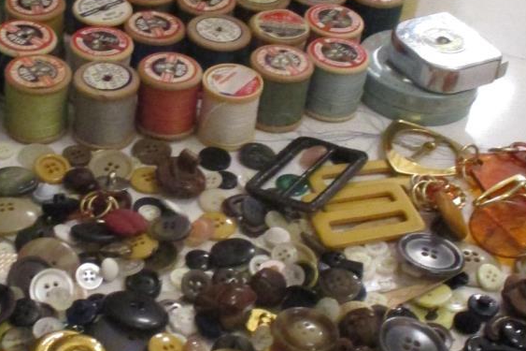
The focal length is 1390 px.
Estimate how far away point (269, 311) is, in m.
0.590
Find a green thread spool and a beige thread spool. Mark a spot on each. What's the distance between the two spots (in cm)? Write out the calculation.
Green thread spool: at (35, 97), depth ≈ 64.3 cm
Beige thread spool: at (229, 106), depth ≈ 65.0 cm
Difference in the image plane ≈ 9.0 cm
Depth difference = 65.0 − 64.3 = 0.7 cm
Straight-line distance = √(difference in the image plane² + depth difference²) = √(9.0² + 0.7²) = 9.0 cm
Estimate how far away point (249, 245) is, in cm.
61.1
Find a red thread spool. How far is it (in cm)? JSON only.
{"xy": [167, 95], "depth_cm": 64.7}
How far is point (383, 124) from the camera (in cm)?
69.6
